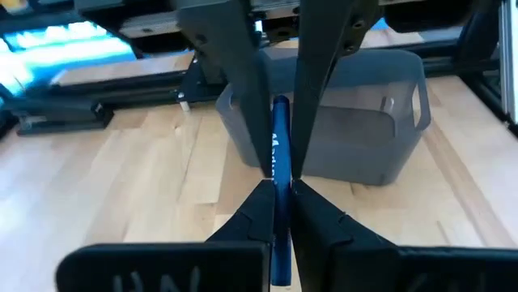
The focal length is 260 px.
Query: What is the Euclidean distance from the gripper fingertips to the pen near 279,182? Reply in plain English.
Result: Straight-line range from the fingertips to the pen near 279,182: 0.8 cm.
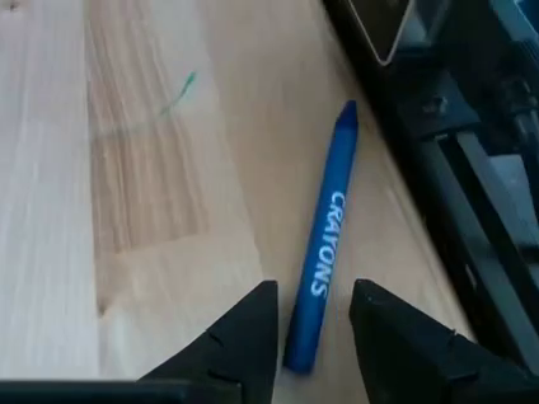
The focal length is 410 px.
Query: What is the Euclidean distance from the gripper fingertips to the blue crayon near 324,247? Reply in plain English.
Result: Straight-line range from the fingertips to the blue crayon near 324,247: 1.6 cm.
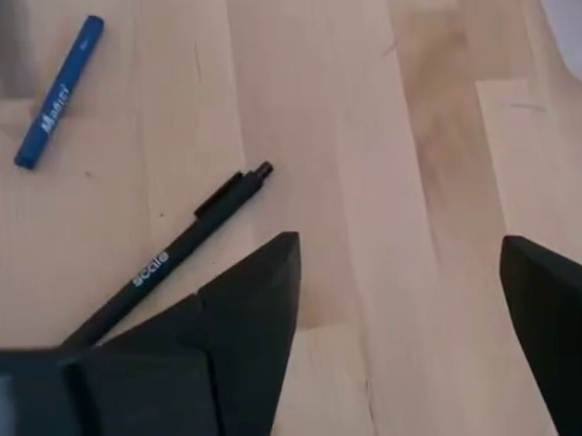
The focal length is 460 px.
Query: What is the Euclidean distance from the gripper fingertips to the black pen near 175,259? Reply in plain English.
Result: Straight-line range from the fingertips to the black pen near 175,259: 13.1 cm.
